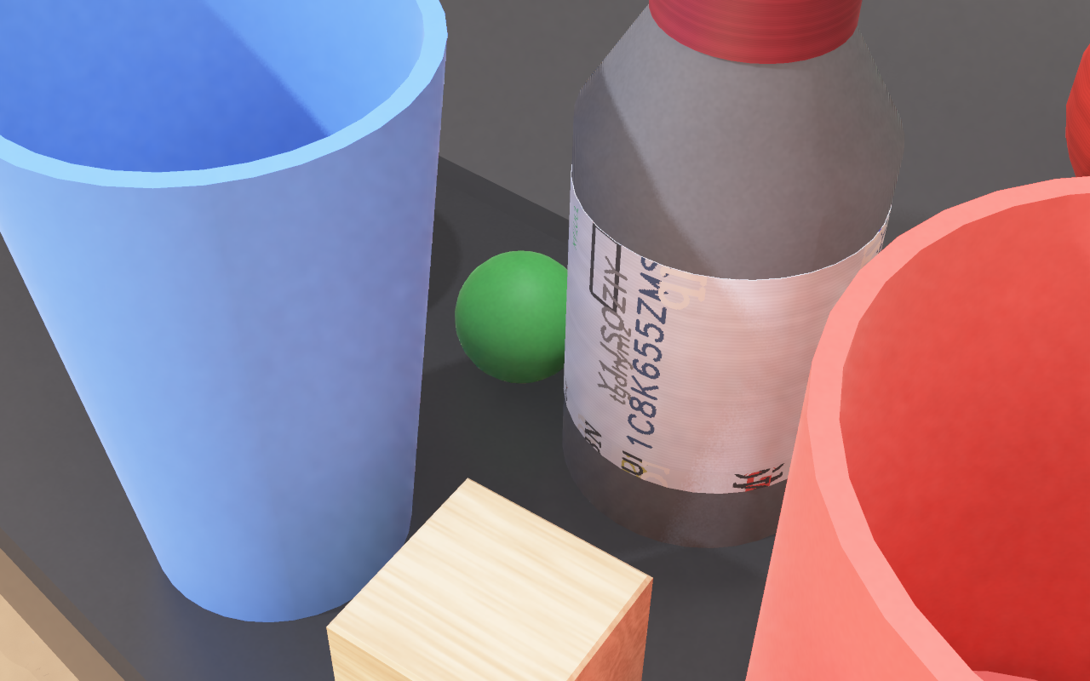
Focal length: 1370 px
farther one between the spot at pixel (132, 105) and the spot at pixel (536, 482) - the spot at pixel (536, 482)
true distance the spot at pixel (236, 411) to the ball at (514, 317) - 78 mm
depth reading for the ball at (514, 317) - 254 mm
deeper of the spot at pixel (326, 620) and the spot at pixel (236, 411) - the spot at pixel (326, 620)
